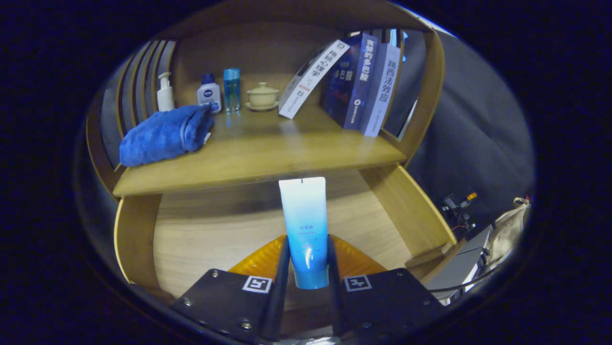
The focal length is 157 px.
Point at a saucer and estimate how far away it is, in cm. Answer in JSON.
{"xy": [262, 109], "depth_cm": 32.5}
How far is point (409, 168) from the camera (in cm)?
100.7
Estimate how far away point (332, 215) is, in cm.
27.6
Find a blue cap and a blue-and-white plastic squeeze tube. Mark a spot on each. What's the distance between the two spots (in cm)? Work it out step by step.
Blue cap: pixel (208, 78), depth ≈ 23.8 cm
Blue-and-white plastic squeeze tube: pixel (304, 230), depth ≈ 12.1 cm
Offset across the image ≈ 40.6 cm
Depth offset = 23.8 - 12.1 = 11.7 cm
Total distance = √(offset across the image² + depth offset²) = √(40.6² + 11.7²) = 42.3 cm
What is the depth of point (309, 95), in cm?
41.2
